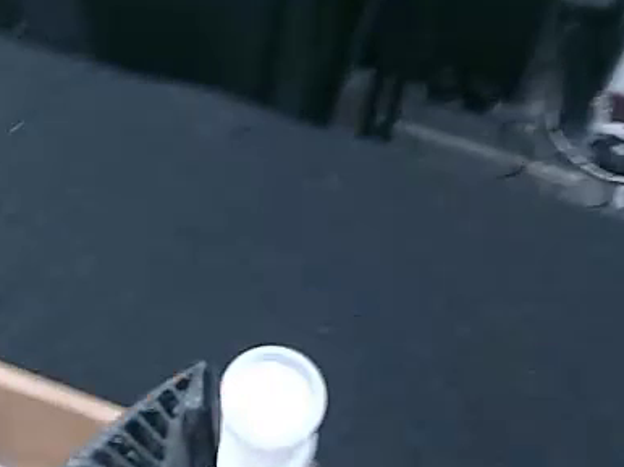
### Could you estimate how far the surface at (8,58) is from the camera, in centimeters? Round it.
43 cm, roughly.

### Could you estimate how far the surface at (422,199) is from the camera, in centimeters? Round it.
37 cm, roughly.

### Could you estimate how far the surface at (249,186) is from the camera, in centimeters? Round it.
37 cm, roughly.

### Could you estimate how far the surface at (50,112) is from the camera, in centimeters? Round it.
40 cm, roughly.

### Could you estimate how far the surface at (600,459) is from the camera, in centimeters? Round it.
28 cm, roughly.

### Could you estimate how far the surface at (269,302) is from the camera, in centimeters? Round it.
32 cm, roughly.

